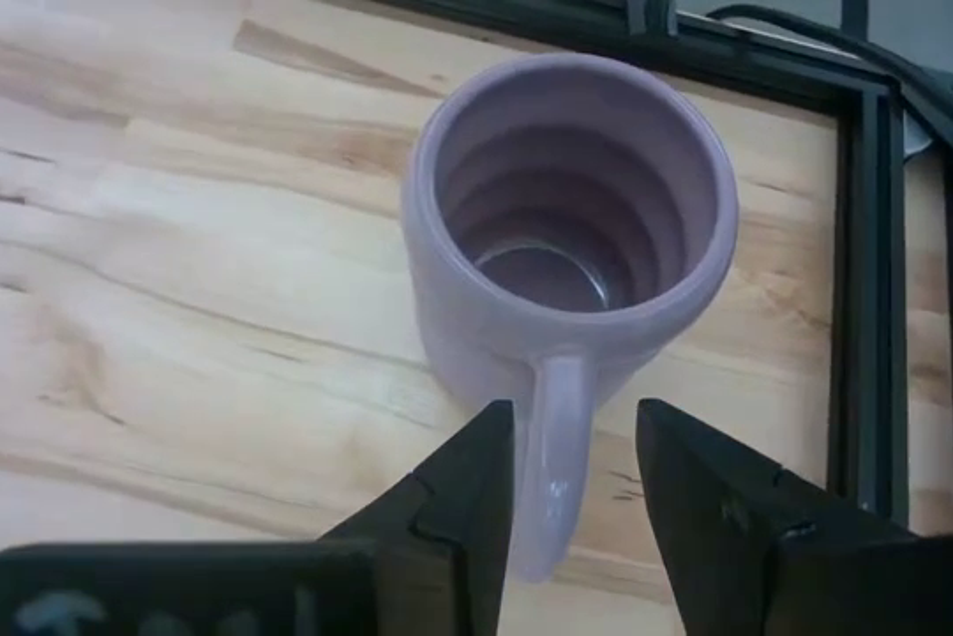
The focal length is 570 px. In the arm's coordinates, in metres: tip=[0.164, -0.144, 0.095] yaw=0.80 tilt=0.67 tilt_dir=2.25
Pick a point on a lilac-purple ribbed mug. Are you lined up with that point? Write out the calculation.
Lilac-purple ribbed mug: at (572, 204)
Spot straight below the gripper: (562, 429)
Gap right in the picture ≈ 0.014 m
Gap up in the picture ≈ 0.086 m
Picture right, in the arm's axes = (cos(yaw), sin(yaw)) = (cos(0.80), sin(0.80)) = (0.697, 0.717)
Picture up, in the arm's axes = (-sin(yaw), cos(yaw)) = (-0.717, 0.697)
Move = gap right · picture right + gap up · picture up = 0.014 · (0.697, 0.717) + 0.086 · (-0.717, 0.697) = (-0.052, 0.070) m
New position = tip + move = (0.164, -0.144) + (-0.052, 0.070) = (0.112, -0.074) m
Distance to move = √((-0.052)² + 0.070²) = 0.087 m
Lined up (within 0.02 m)? 0.087 ≥ 0.02, so no
